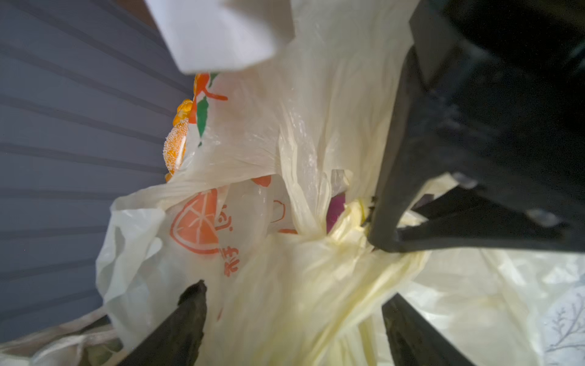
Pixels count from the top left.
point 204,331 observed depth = 10.2 cm
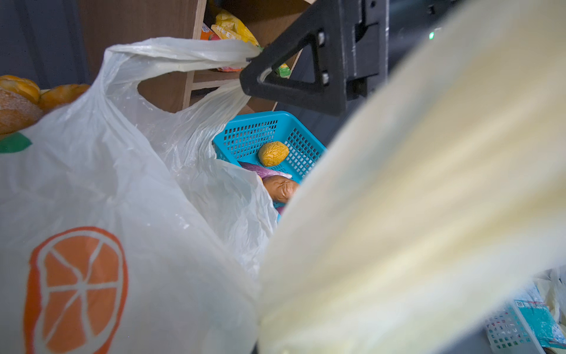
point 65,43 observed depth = 34.8 cm
